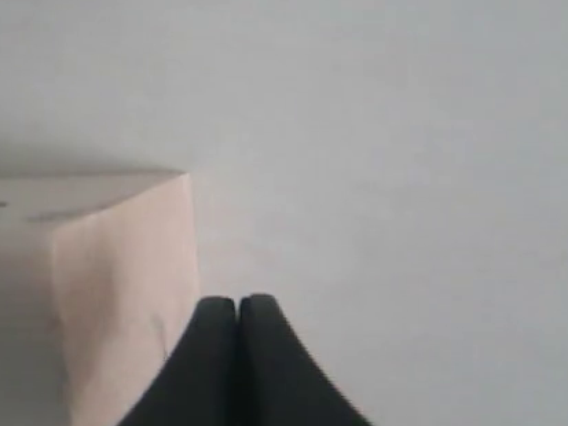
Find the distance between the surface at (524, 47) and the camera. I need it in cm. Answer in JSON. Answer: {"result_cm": 17.7}
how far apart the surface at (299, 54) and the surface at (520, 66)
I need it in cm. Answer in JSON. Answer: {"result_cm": 5.8}
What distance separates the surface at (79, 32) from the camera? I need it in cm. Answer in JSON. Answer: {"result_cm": 20.2}
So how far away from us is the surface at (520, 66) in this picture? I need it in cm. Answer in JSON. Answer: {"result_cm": 17.8}
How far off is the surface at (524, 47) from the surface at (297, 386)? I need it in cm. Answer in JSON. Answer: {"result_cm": 12.5}
